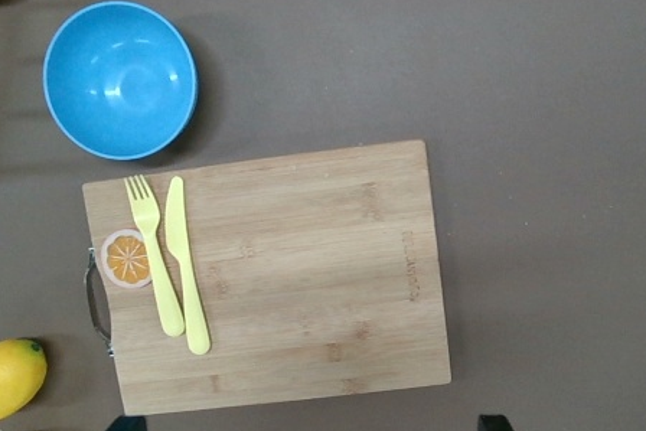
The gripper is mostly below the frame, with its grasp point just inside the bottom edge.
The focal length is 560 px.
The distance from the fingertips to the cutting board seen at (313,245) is 14.4 inches.
